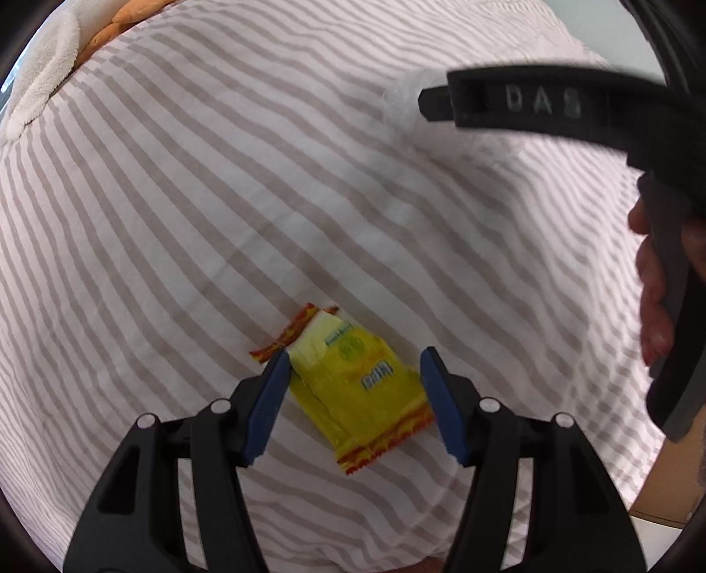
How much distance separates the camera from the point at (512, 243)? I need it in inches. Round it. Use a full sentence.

Relative to the camera, the point at (512, 243) sits at a depth of 6 inches.

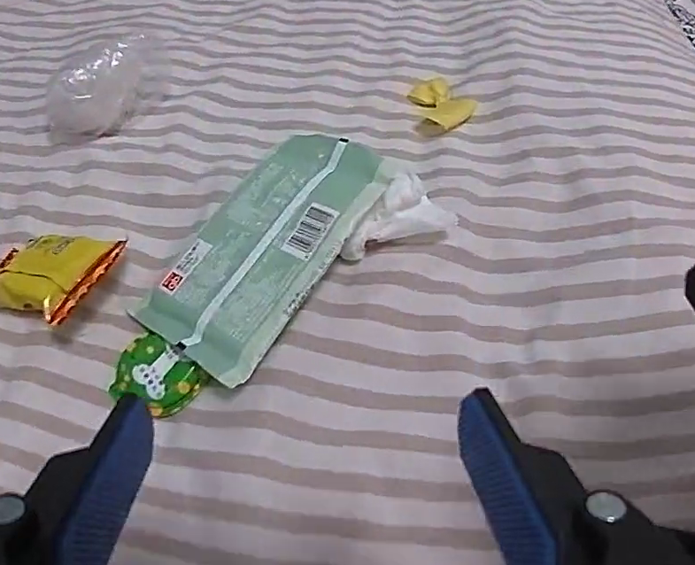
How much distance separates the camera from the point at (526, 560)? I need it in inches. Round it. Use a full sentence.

Relative to the camera, the point at (526, 560) sits at a depth of 3 inches.

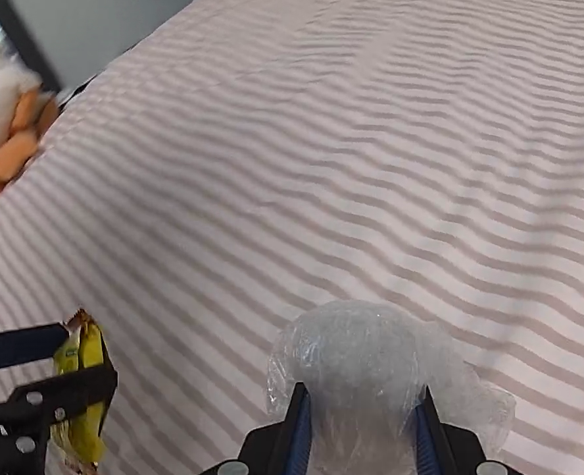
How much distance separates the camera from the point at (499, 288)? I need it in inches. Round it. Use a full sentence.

Relative to the camera, the point at (499, 288) sits at a depth of 11 inches.

